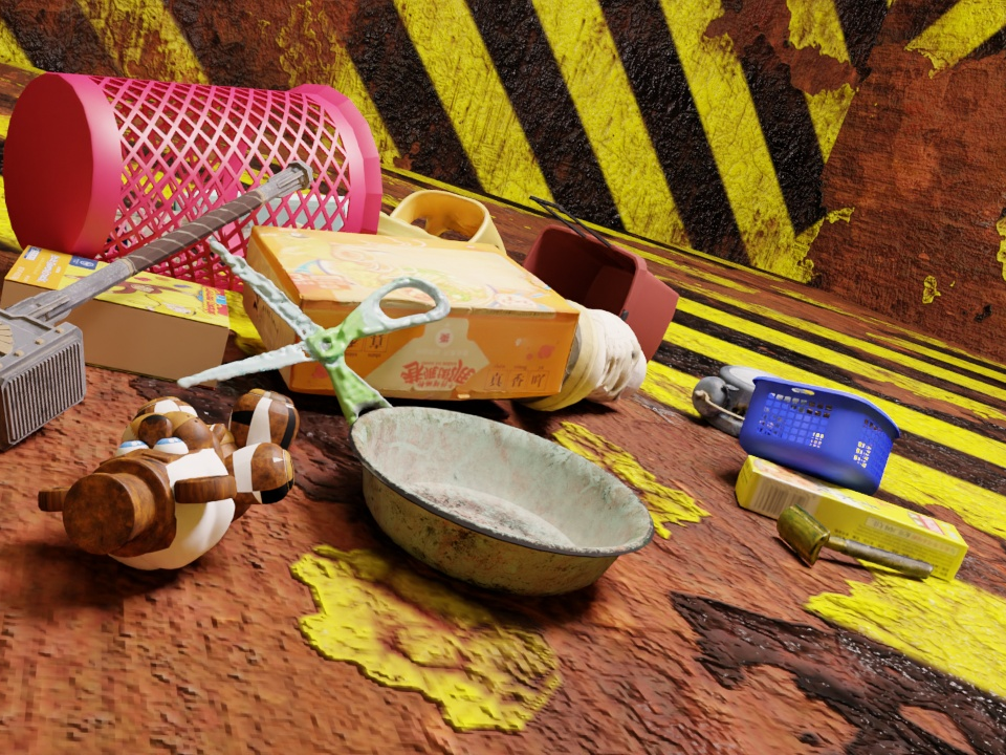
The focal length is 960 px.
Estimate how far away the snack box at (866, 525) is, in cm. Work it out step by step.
Edges: (737, 477), (963, 558)
Physical span ~ 16.7 cm
Span in pixels = sqrt((963 - 737)**2 + (558 - 477)**2) = 240 px
Depth = focal length * physical span / span in pixels = 960 * 16.7 / 240 = 66.8 cm
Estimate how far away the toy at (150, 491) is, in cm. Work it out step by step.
Edges: (76, 545), (288, 397)
Physical span ~ 10.2 cm
Span in pixels = sqrt((288 - 76)**2 + (545 - 397)**2) = 259 px
Depth = focal length * physical span / span in pixels = 960 * 10.2 / 259 = 37.8 cm
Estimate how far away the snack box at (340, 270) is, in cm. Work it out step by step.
Edges: (243, 304), (575, 331)
Physical span ~ 23.2 cm
Span in pixels = sqrt((575 - 243)**2 + (331 - 304)**2) = 333 px
Depth = focal length * physical span / span in pixels = 960 * 23.2 / 333 = 66.9 cm
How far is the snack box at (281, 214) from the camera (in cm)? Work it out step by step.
Edges: (239, 223), (348, 204)
Physical span ~ 11.0 cm
Span in pixels = sqrt((348 - 239)**2 + (223 - 204)**2) = 111 px
Depth = focal length * physical span / span in pixels = 960 * 11.0 / 111 = 95.1 cm
